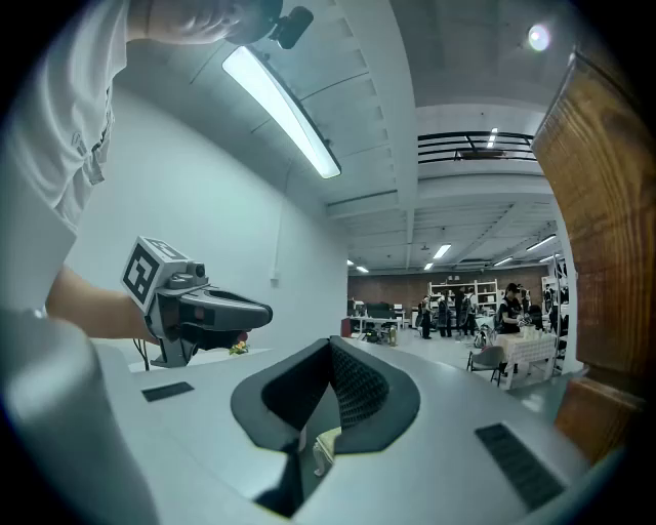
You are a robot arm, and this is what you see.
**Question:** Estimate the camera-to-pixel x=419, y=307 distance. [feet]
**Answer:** about 17ft

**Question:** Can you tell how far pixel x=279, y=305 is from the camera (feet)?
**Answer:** about 5ft

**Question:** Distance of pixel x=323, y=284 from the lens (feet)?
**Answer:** about 7ft

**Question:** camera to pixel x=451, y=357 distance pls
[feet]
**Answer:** about 9ft

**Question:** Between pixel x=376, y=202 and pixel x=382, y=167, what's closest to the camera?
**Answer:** pixel x=382, y=167

